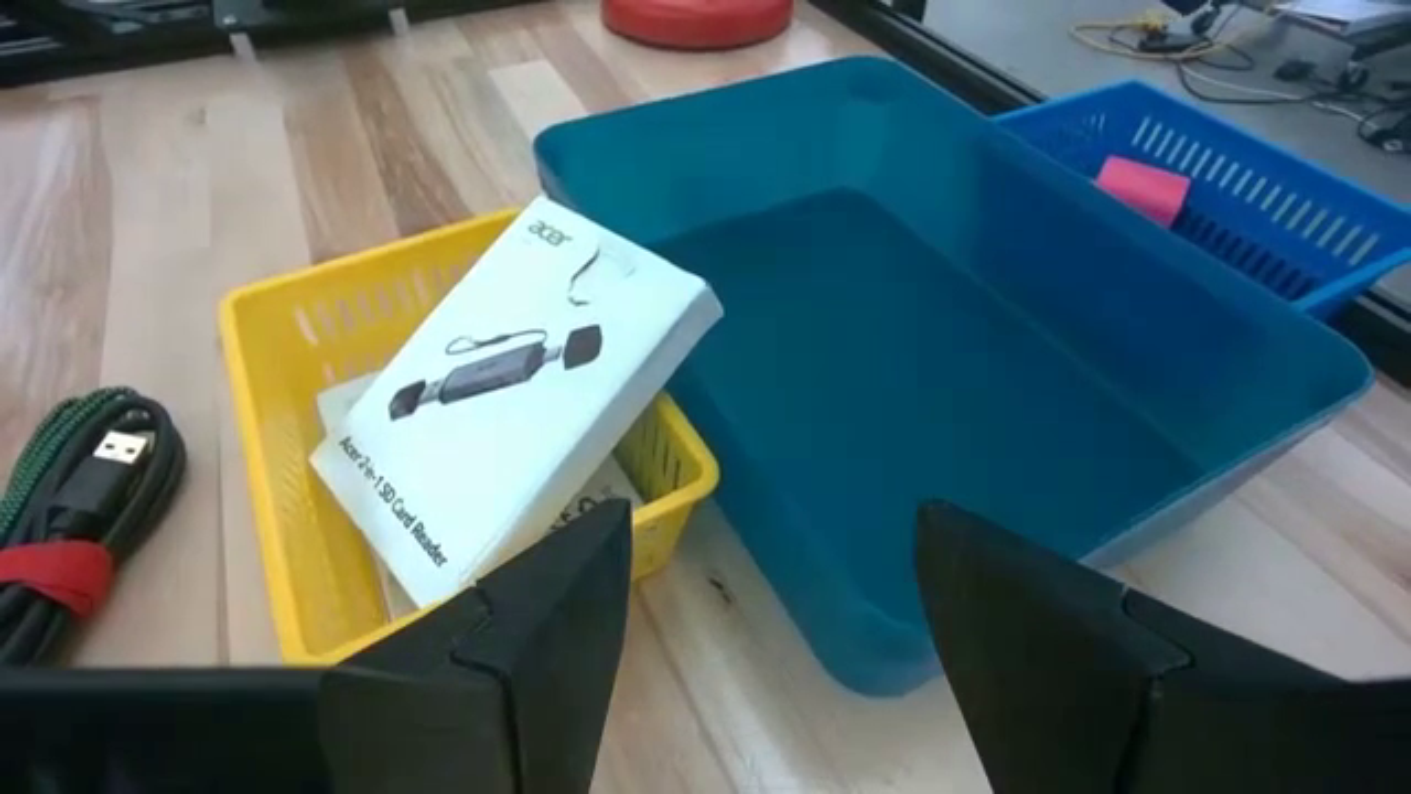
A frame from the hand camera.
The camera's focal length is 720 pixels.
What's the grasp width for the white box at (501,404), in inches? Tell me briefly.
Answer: Around 4.6 in, I'd say.
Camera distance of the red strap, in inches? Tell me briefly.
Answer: Approximately 8.4 in.
